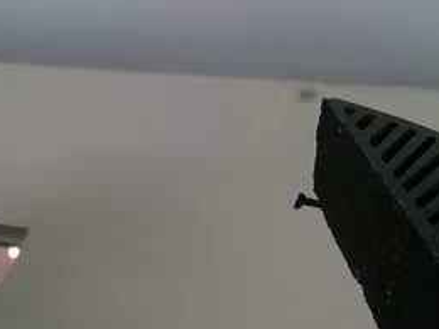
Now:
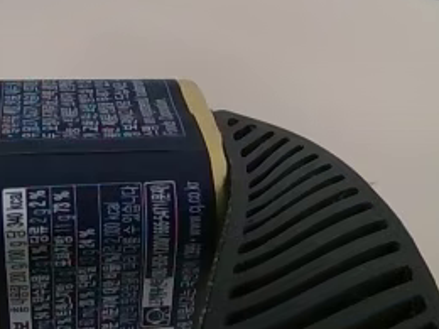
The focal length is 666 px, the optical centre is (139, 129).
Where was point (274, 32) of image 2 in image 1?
[31, 103]
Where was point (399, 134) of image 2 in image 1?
[116, 152]
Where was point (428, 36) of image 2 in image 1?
[133, 94]
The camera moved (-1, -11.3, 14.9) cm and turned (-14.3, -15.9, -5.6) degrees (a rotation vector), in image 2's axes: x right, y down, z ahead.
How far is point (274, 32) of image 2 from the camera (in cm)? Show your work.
Same point in image 1: (31, 103)
Lens distortion: small
Corrected for the turn = (31, 103) rotated by (14.3, 15.9, 5.6) degrees = (229, -71)
Parallax in y = -71 - 32 = -103 px
Pixels from centre = -71 - 129 = -200 px
Depth = (focal length × move down - pixels from centre × move ahead) / parallax = (666 × (-11.3) - (-200) × 14.9) / (-103) = (-7525.8 - (-2980)) / (-103) = -4545.8 / (-103) = 44.1 cm
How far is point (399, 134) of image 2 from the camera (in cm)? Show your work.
Same point in image 1: (116, 152)
Lens distortion: small
Corrected for the turn = (116, 152) rotated by (14.3, 15.9, 5.6) degrees = (313, -12)
Parallax in y = -12 - 134 = -146 px
Pixels from centre = -12 - 129 = -141 px
Depth = (focal length × move down - pixels from centre × move ahead) / parallax = (666 × (-11.3) - (-141) × 14.9) / (-146) = (-7525.8 - (-2100.9)) / (-146) = -5424.9 / (-146) = 37.2 cm
